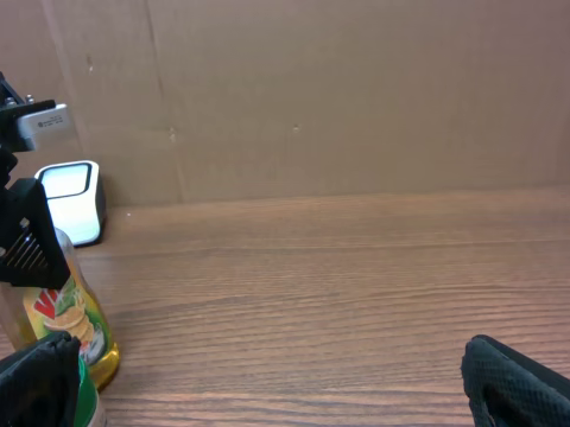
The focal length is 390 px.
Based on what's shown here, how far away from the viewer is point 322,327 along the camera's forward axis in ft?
1.183

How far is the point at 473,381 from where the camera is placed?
0.093m

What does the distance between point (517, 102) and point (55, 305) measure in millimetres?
633

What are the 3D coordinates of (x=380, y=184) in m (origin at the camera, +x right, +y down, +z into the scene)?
(0.156, -0.047, 0.632)

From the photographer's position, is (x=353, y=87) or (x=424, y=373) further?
(x=353, y=87)

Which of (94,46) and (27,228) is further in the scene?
(94,46)

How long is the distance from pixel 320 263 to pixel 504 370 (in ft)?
1.239

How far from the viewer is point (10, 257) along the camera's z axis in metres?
0.224

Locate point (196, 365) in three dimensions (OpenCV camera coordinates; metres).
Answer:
(-0.075, 0.130, 0.327)

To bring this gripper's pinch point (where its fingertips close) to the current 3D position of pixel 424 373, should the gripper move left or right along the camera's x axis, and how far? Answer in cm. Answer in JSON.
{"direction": "right", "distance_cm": 11.3}

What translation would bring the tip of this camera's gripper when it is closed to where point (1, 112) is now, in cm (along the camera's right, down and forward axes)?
(-17.5, -9.8, 14.0)

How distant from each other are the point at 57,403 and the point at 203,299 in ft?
1.088

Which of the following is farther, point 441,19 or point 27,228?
point 441,19

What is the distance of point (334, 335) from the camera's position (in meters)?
0.352

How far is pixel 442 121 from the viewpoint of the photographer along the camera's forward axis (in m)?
0.585

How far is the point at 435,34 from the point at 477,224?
0.268 m

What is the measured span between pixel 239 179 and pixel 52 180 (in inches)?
10.61

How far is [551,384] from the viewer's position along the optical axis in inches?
2.74

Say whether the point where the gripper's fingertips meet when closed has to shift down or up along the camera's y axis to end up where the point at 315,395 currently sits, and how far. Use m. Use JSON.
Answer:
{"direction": "down", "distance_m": 0.106}

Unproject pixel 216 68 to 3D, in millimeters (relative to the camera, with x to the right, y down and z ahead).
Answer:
(-98, -209, 551)

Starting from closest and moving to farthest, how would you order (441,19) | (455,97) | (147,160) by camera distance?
(441,19) < (455,97) < (147,160)

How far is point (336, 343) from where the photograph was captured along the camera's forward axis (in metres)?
0.343

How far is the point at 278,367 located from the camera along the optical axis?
0.323 metres

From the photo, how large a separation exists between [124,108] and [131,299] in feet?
1.015

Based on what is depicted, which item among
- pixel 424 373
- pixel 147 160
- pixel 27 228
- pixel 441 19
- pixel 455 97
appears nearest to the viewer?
pixel 27 228

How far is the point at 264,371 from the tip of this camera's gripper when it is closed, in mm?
244

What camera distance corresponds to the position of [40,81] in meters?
0.559
